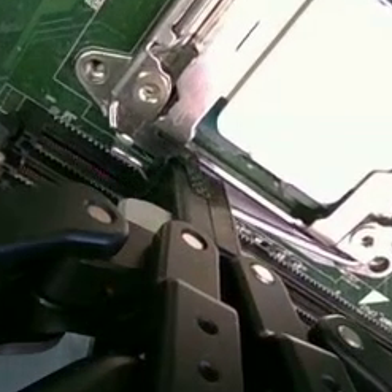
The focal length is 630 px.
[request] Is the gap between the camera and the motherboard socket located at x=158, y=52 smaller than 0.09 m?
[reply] no
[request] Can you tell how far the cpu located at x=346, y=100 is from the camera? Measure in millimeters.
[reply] The depth is 148 mm.
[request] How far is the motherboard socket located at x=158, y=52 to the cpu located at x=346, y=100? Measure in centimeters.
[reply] approx 4.4 cm
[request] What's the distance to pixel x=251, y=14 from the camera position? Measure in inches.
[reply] About 5.4 in from the camera.
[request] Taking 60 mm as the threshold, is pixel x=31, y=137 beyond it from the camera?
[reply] yes
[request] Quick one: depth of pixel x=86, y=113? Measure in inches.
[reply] Its depth is about 6.1 in.
